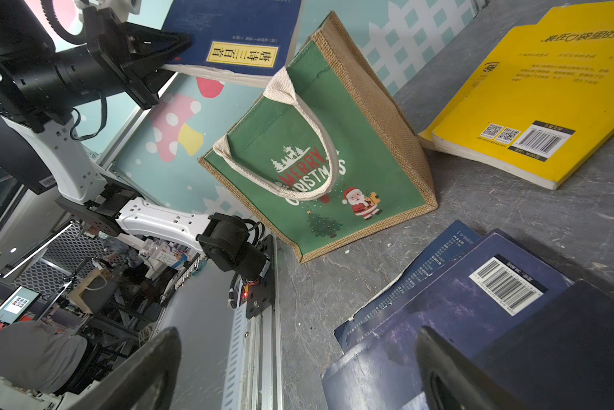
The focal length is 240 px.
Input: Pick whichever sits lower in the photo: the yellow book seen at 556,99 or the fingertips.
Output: the fingertips
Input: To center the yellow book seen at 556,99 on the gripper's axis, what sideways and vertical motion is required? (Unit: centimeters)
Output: 27.1 cm right / 7.0 cm up
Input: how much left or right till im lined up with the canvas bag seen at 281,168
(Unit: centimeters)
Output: 2.7 cm left
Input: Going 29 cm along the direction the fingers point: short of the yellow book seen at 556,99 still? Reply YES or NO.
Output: NO
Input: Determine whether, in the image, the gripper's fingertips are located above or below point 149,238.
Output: below
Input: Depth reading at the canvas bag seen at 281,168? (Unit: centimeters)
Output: around 34.3 cm
